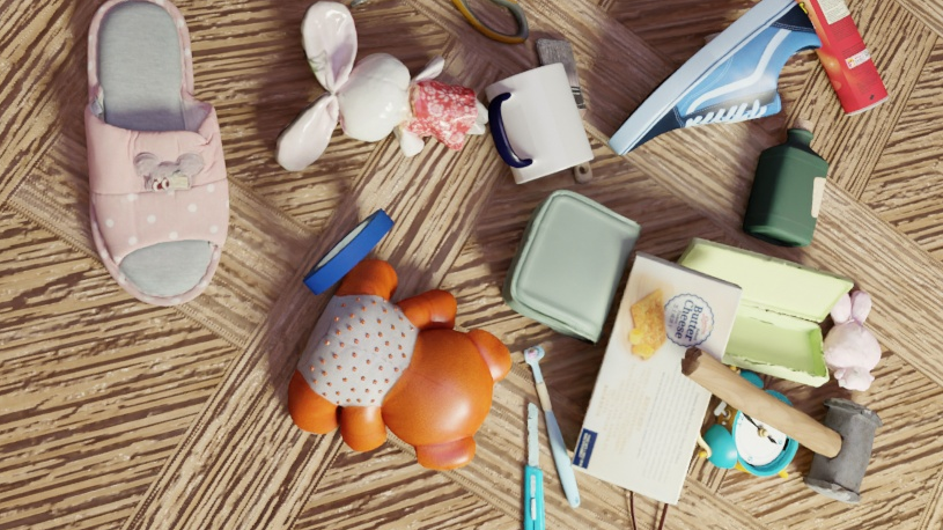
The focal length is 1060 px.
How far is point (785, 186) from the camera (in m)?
1.081
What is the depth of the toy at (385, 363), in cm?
93.9
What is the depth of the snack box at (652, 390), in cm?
99.1
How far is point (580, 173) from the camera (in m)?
1.058
